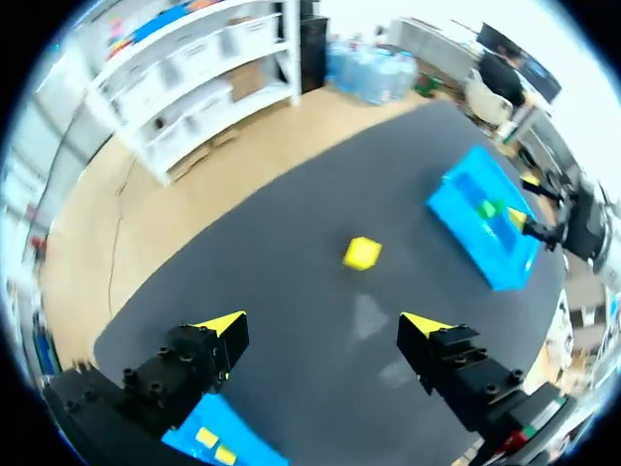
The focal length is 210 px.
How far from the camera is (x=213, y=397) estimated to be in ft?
0.674

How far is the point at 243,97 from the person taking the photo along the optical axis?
1.210 metres

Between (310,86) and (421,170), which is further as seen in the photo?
(310,86)

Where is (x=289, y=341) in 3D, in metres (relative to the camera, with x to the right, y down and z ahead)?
(-0.030, 0.146, 0.255)

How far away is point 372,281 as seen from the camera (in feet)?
0.920

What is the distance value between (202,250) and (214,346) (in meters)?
0.255

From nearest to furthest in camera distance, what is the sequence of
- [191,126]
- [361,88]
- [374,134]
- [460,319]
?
[460,319], [374,134], [191,126], [361,88]

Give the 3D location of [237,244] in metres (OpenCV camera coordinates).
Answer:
(-0.109, 0.017, 0.300)

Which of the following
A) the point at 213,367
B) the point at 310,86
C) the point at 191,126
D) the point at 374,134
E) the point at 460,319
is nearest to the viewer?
the point at 213,367

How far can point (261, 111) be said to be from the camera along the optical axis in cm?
140.4

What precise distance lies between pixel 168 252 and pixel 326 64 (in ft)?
5.885

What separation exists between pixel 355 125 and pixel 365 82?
1.273 feet

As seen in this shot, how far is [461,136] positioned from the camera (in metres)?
0.383

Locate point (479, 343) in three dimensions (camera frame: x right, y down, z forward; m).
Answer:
(0.072, 0.047, 0.058)

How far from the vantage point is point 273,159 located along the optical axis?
1244 mm

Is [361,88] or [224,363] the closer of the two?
[224,363]

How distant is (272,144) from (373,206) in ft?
3.832

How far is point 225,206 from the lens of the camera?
3.755ft

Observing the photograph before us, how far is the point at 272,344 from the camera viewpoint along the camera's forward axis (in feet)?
0.831

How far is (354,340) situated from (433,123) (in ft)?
1.636

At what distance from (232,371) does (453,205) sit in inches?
16.33

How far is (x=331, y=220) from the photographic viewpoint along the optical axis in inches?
12.24
